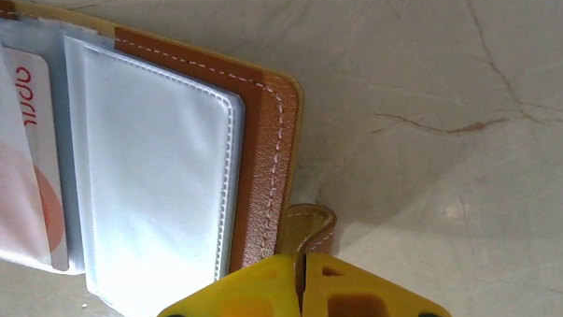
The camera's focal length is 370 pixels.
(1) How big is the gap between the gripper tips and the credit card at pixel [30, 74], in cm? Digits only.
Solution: 9.7
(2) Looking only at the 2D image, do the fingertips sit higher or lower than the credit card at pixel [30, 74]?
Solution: lower
